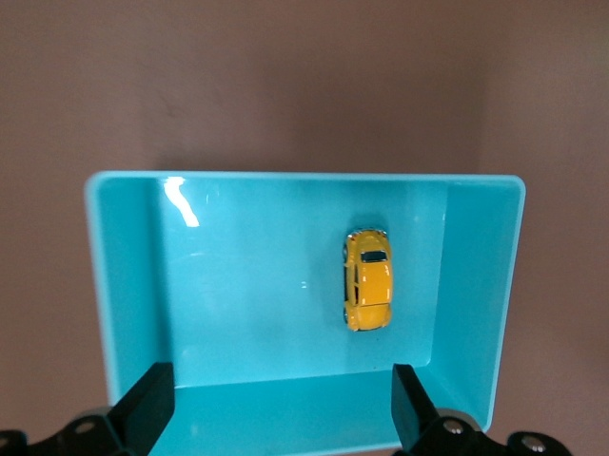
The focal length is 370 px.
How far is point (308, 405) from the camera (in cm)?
36.2
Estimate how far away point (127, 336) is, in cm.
29.1
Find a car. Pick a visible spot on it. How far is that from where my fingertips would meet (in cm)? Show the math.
Where the fingertips would meet: pixel (284, 371), depth ≈ 16.4 cm
Car: pixel (368, 292), depth ≈ 33.7 cm
Ahead = object depth - fingertip depth = 33.7 - 16.4 = 17.3 cm
Right of the fingertips ≈ 6.6 cm
Down from the fingertips ≈ -0.7 cm
Distance = √(ahead² + right² + down²) = √(17.3² + 6.6² + (-0.7)²) = 18.5 cm
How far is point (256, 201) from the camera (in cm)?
34.8
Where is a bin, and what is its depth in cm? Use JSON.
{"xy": [476, 286], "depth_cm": 34.1}
